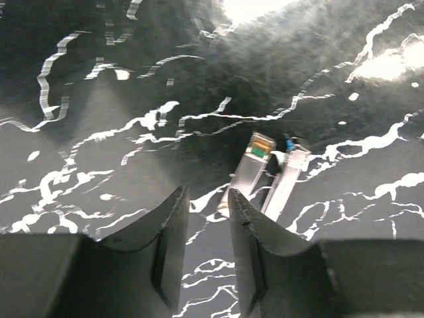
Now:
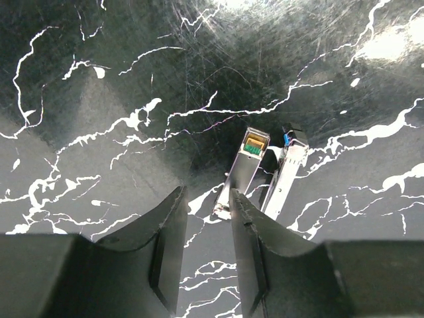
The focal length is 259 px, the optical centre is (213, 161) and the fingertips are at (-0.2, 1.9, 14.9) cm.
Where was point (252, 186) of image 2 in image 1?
[255, 187]
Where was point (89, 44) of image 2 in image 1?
[114, 48]
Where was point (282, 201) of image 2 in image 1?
[283, 203]
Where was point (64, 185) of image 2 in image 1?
[76, 179]
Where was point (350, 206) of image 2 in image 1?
[346, 211]
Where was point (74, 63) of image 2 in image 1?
[96, 65]
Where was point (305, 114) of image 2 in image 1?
[308, 123]
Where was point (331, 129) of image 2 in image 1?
[330, 138]
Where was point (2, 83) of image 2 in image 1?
[28, 80]
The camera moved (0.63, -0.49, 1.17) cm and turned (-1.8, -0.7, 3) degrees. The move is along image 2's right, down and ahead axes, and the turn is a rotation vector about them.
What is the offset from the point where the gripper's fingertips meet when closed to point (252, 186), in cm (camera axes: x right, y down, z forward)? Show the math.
Match in image 1: (255, 187)
Lens distortion: small
With the camera's turn undone = (255, 187) rotated by (1.8, 0.7, -3) degrees = (259, 177)
Shift in y = 177 - 186 = -9 px, too small to triangulate
Depth ≈ 15.9 cm
Right of the camera = (x - centre x) · depth / focal length = (252 - 213) · 15.9 / 259 = 2.4 cm
Down from the camera = (y - centre y) · depth / focal length = (186 - 161) · 15.9 / 259 = 1.5 cm
From the fingertips = (right, down, depth) - fingertips = (2.4, 1.5, 15.9) - (-0.2, 1.9, 14.9) = (2.6, -0.4, 1.0) cm
Between the fingers? maybe
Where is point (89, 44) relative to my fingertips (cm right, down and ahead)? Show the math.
Match in image 1: (114, 48)
Lens distortion: small
With the camera's turn undone = (114, 48) rotated by (1.8, 0.7, -3) degrees = (110, 44)
Shift in x = 110 - 89 = 21 px
Pixels from centre = 110 - 213 = -103 px
Depth = (focal length · move right - pixels from centre · move ahead) / shift = (259 · 0.63 - (-103) · 1.17) / 21 = (163.17 - (-120.51)) / 21 = 283.68 / 21 = 13.5 cm
Right of the camera = (x - centre x) · depth / focal length = (89 - 213) · 13.5 / 259 = -6.5 cm
Down from the camera = (y - centre y) · depth / focal length = (44 - 161) · 13.5 / 259 = -6.1 cm
From the fingertips = (right, down, depth) - fingertips = (-6.5, -6.1, 13.5) - (-0.2, 1.9, 14.9) = (-6.3, -8.0, -1.4) cm
Between the fingers? no
